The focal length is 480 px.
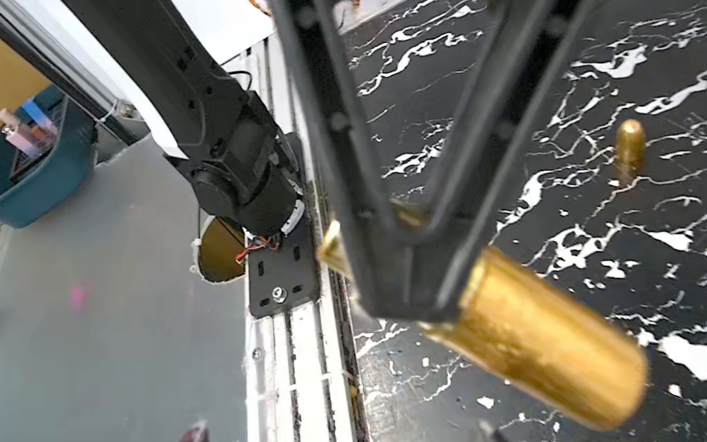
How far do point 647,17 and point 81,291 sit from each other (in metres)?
0.678

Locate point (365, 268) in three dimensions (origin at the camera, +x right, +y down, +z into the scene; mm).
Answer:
(2, 7, 76)

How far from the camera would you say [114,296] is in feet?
1.837

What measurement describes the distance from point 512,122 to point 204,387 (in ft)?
1.423

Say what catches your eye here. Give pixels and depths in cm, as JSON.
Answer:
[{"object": "glittery gold cylindrical cap", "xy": [544, 339], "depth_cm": 8.2}]

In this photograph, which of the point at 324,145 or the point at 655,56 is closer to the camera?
the point at 324,145

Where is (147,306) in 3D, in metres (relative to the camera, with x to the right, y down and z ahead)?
(-0.228, 0.086, 0.530)

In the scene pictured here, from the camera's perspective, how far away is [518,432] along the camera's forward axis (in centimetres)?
32.5

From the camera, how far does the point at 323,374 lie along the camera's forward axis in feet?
1.334

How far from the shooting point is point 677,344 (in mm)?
309

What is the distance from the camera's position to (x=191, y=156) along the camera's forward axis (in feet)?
1.208

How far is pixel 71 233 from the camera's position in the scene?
2.180 feet

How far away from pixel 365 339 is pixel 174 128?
0.708ft

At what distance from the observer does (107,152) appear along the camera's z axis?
0.729m

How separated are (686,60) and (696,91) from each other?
0.109 feet

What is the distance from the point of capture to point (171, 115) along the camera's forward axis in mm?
332

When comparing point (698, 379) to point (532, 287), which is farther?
point (698, 379)

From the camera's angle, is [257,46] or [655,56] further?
[257,46]
